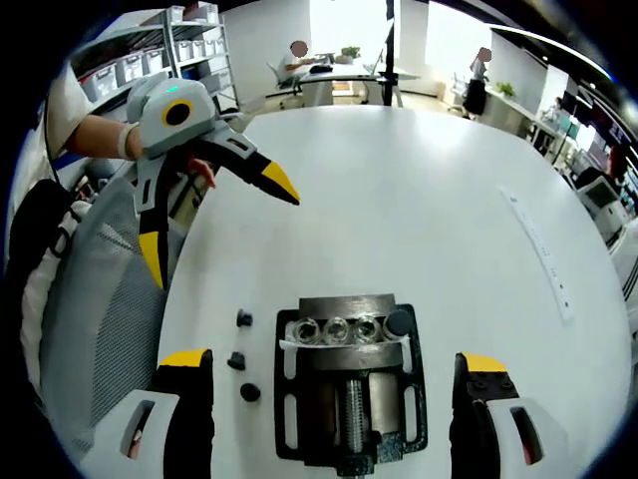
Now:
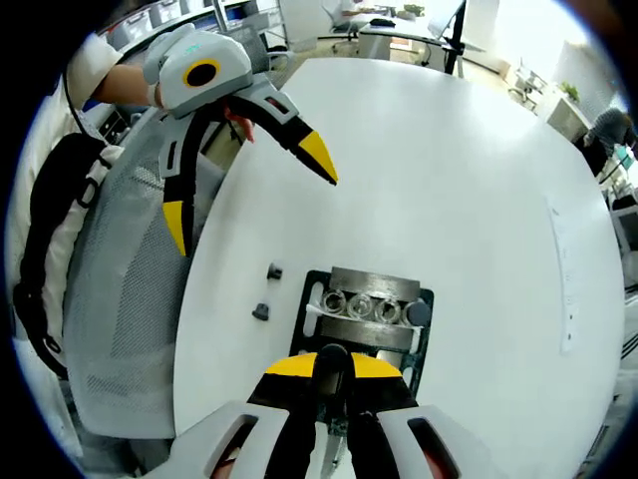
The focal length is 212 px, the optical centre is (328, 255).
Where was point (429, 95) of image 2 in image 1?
[373, 126]
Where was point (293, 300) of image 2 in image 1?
[268, 343]
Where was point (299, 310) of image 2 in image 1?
[276, 352]
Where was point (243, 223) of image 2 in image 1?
[209, 273]
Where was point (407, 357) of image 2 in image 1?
[402, 376]
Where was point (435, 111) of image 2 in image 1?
[380, 139]
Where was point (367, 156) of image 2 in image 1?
[321, 192]
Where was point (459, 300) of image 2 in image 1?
[443, 307]
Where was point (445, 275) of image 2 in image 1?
[421, 286]
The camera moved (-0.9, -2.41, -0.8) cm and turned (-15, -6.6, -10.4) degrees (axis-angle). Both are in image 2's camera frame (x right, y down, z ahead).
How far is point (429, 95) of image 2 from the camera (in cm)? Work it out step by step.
Same point in image 1: (373, 126)
Lens distortion: too large to triangulate
Depth ≈ 33.6 cm
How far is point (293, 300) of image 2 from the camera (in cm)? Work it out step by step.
Same point in image 1: (268, 343)
Lens distortion: too large to triangulate
Depth ≈ 22.0 cm
